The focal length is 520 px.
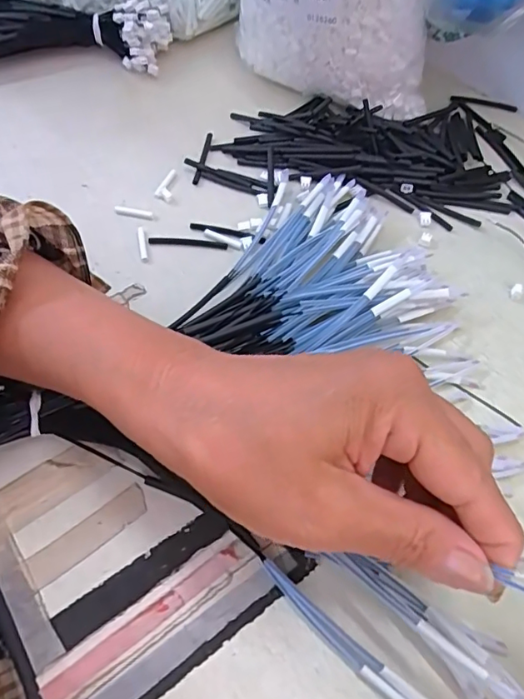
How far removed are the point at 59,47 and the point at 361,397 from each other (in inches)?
16.94

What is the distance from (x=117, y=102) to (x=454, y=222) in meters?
0.269

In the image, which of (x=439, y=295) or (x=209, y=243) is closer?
(x=439, y=295)

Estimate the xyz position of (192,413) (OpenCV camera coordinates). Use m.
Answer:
(-0.021, 0.019, 0.162)

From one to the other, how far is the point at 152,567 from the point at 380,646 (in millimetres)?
101

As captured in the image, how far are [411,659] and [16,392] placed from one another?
8.15 inches

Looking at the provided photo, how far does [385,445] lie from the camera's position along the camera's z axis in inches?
6.32

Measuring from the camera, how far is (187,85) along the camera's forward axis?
399 millimetres

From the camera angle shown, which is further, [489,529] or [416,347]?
[416,347]

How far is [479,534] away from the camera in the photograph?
0.165 m

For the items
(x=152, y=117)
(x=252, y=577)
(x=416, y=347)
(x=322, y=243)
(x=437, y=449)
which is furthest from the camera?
(x=152, y=117)

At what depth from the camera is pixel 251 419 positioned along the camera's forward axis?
0.159 meters

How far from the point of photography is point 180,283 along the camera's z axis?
302 millimetres

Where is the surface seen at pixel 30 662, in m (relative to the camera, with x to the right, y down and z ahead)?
(-0.092, 0.124, 0.217)

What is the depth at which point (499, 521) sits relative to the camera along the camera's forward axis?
16.4cm

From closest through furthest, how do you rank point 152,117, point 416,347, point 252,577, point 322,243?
point 252,577 → point 416,347 → point 322,243 → point 152,117

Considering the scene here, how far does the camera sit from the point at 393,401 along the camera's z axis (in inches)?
6.11

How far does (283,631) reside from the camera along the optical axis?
0.731 feet

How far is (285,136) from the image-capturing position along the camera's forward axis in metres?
0.354

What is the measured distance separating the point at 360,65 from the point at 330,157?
0.067 meters

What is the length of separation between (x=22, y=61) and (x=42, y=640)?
1.388ft

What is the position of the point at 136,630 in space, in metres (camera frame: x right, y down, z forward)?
(-0.051, 0.114, 0.222)

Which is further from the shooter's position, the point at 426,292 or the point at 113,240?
the point at 113,240
